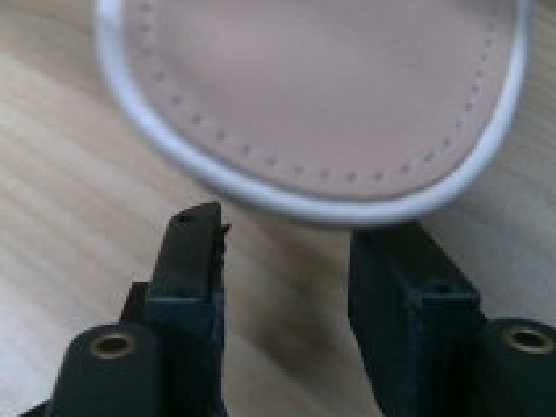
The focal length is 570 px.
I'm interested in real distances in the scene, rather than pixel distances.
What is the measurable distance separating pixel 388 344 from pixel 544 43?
0.316ft

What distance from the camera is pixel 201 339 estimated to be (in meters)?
0.072

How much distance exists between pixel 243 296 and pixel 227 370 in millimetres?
16

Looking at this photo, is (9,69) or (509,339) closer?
(509,339)

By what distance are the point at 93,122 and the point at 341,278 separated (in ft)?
0.223

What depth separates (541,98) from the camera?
0.445 feet

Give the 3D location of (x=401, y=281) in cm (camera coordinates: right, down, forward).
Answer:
(1.6, 0.9, 7.4)

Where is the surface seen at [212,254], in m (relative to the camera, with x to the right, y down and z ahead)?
(-0.010, 0.007, 0.084)

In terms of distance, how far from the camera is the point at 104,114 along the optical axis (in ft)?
0.439

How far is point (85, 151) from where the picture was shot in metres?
0.132

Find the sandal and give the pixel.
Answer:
(330,38)

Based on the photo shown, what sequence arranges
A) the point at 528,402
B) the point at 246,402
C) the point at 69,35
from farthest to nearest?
the point at 69,35, the point at 246,402, the point at 528,402

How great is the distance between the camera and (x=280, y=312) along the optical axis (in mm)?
123

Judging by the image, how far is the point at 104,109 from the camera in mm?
134

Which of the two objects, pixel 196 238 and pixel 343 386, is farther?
pixel 343 386

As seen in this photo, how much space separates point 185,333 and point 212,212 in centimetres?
2.8

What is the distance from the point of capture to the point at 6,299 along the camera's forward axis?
12.3 centimetres

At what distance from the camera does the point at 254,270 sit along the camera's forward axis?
12.5cm
